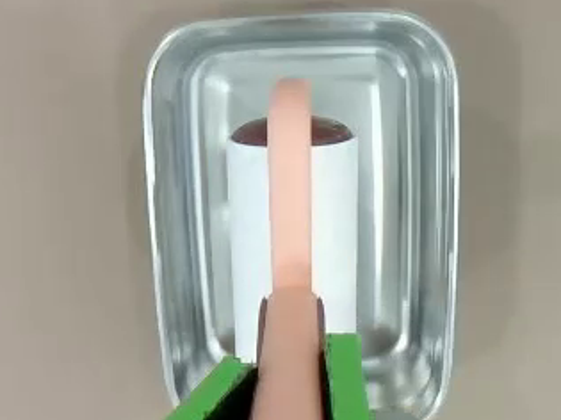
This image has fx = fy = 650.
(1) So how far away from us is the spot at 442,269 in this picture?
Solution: 27.9 centimeters.
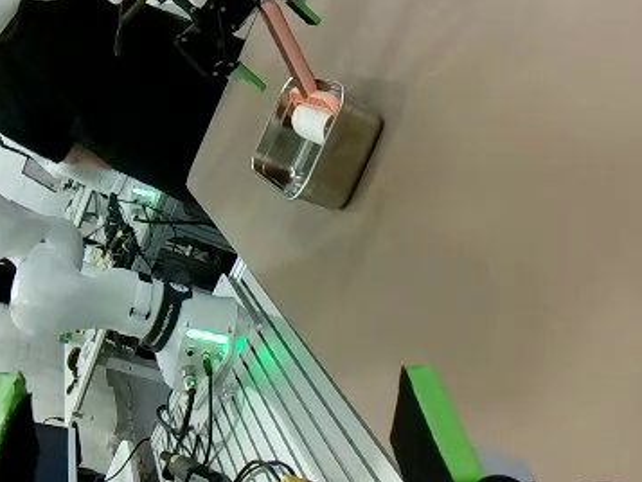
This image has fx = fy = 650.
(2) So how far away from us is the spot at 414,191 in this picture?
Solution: 56.0 centimeters.
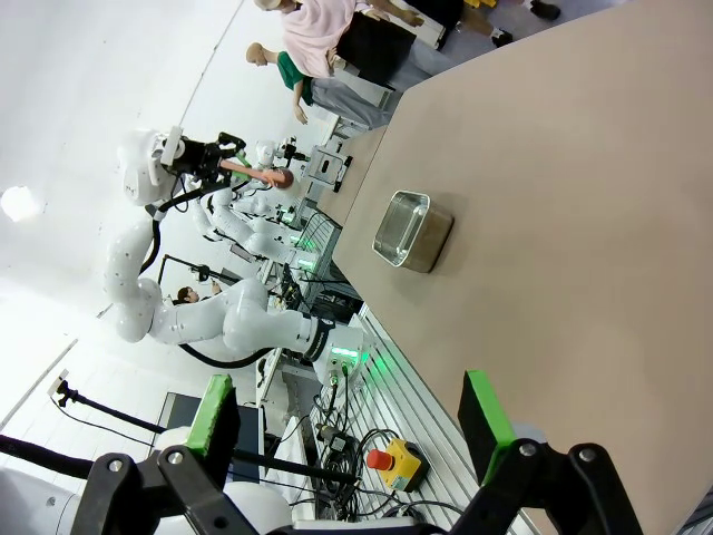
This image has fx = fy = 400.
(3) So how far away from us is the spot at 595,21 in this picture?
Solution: 42.2 centimeters.
